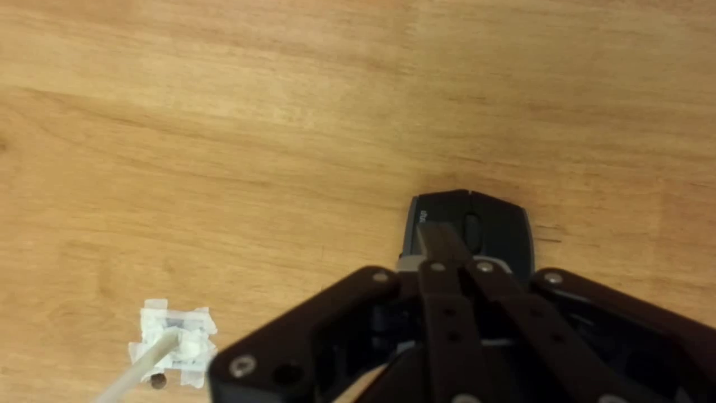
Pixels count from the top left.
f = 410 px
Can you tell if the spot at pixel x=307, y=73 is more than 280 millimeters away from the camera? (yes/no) No.
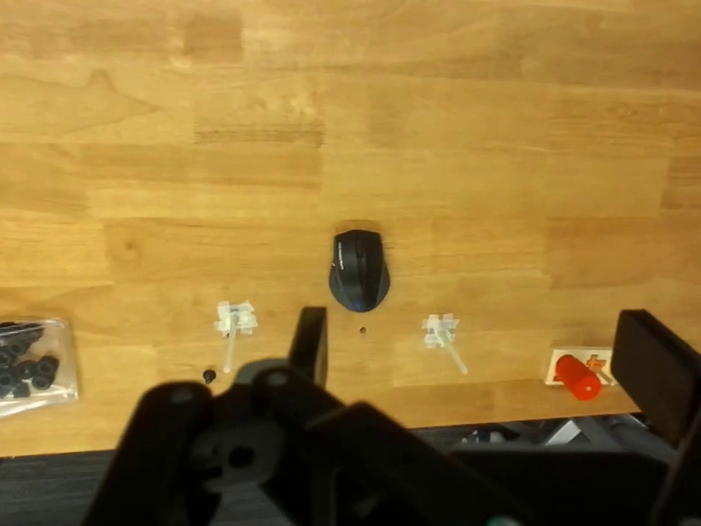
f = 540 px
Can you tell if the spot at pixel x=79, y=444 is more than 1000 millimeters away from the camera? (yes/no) No.
